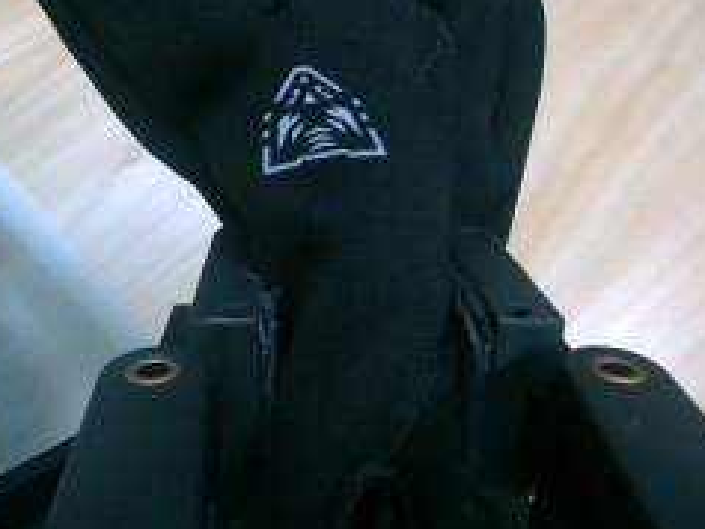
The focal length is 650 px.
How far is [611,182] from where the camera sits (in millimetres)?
315

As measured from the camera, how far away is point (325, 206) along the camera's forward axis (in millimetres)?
92

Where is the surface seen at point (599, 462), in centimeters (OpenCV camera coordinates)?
(2.5, 2.0, 6.7)

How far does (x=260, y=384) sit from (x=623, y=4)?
0.352 metres

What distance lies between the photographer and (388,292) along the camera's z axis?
8.8 centimetres

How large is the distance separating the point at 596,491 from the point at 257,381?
0.134 ft

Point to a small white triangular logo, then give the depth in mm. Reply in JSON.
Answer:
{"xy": [322, 126], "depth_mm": 95}

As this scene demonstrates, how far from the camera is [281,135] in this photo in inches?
3.75

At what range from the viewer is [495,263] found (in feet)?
0.323

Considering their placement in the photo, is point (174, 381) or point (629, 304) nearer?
point (174, 381)

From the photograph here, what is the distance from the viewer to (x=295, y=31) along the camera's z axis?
0.321 feet

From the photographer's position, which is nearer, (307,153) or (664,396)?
(664,396)

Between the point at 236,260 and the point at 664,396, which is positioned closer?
the point at 664,396

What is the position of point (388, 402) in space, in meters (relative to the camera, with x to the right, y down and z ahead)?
(0.005, 0.018, 0.084)

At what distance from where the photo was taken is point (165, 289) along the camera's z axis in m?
0.253

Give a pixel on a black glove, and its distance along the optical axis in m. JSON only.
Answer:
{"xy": [346, 224], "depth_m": 0.091}

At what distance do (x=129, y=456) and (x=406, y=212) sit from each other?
0.051 metres

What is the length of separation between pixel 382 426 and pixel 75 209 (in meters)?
0.213

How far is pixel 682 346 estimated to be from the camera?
0.960 ft
